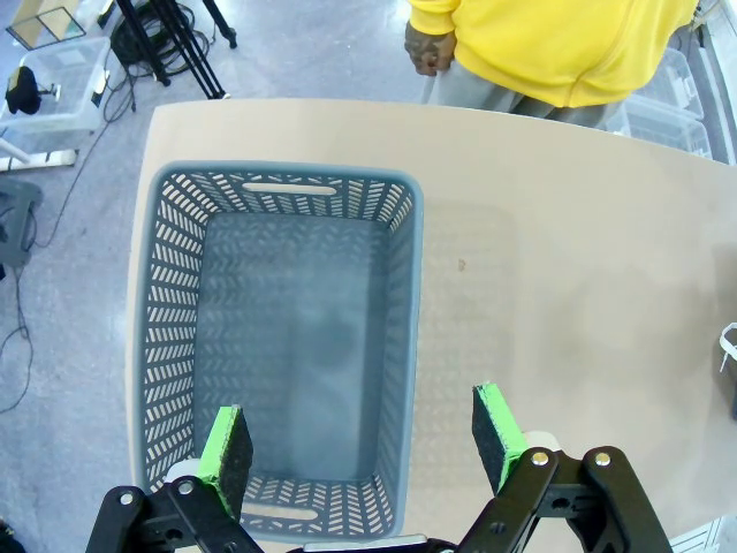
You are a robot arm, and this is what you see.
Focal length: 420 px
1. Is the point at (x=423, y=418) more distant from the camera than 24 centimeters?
Yes.
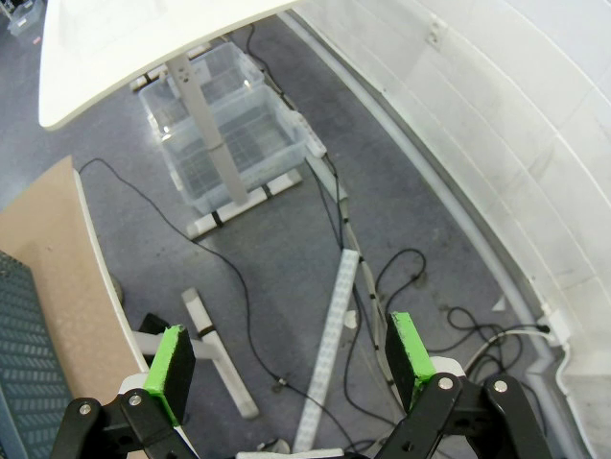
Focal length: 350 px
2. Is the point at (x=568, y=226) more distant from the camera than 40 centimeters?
Yes.
